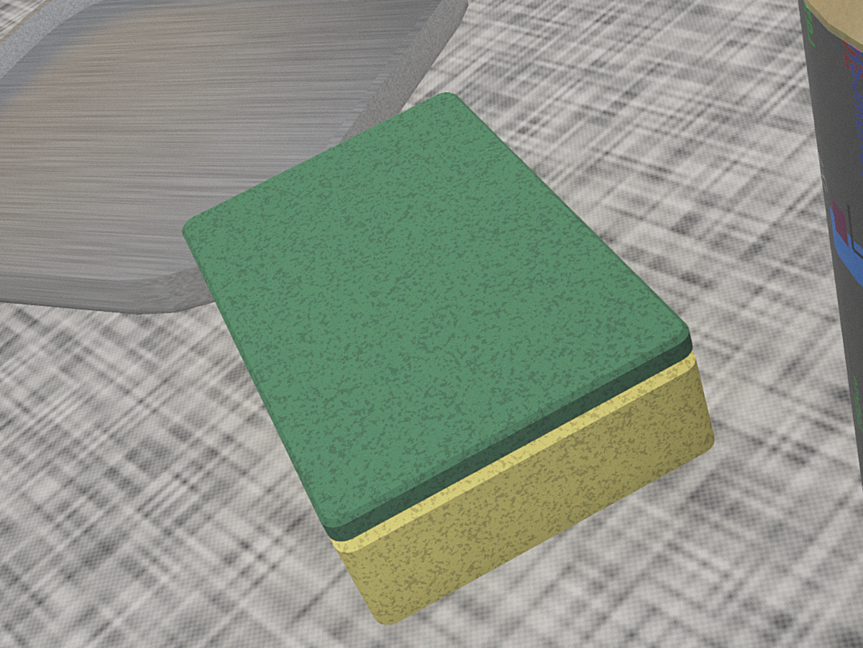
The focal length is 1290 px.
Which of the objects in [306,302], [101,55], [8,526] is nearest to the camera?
[306,302]

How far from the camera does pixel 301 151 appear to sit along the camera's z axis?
36.8cm

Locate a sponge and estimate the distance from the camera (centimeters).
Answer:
[446,351], 24.1 centimeters

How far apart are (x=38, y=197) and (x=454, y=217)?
0.18 metres

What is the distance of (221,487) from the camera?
0.919 feet

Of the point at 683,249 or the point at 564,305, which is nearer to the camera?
the point at 564,305

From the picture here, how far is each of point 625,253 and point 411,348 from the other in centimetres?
7.4

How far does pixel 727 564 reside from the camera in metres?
0.23

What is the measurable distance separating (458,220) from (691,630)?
0.10 m

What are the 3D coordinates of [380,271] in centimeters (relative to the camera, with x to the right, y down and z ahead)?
(-1.0, -1.1, 26.6)

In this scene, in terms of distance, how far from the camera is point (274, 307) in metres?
0.27

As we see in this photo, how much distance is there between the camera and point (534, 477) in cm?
23.0

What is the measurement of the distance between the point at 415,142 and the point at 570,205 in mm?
44

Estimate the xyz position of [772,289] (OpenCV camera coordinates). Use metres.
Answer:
(0.072, -0.007, 0.274)

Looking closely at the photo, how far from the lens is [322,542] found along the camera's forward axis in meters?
0.26

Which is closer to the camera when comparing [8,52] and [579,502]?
[579,502]

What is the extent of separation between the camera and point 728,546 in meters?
0.23

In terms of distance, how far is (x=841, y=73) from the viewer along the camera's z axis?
0.15m
